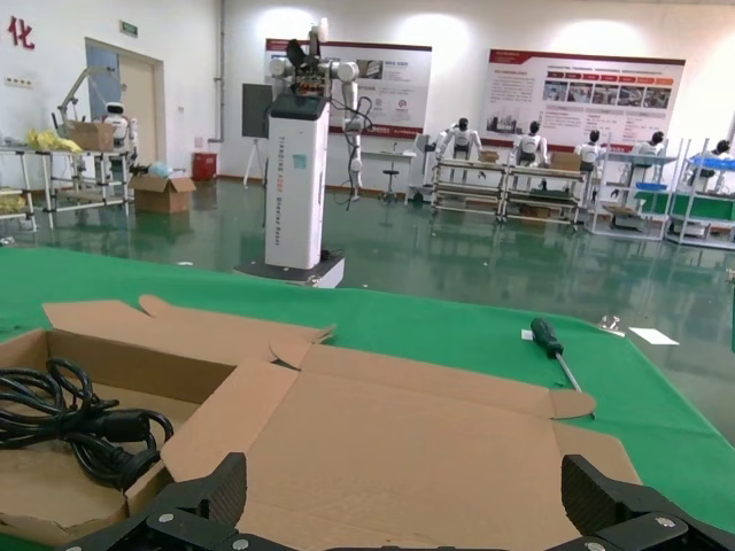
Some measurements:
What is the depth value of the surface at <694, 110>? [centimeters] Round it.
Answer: 574 cm.
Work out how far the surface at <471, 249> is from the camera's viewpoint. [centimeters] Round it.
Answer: 453 cm.
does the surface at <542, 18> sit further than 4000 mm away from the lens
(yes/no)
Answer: Yes.
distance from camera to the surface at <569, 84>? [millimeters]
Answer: 5922 mm.
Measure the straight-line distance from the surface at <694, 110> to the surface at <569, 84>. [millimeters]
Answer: 1607 mm.
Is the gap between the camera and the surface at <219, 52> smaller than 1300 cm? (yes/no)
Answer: Yes.
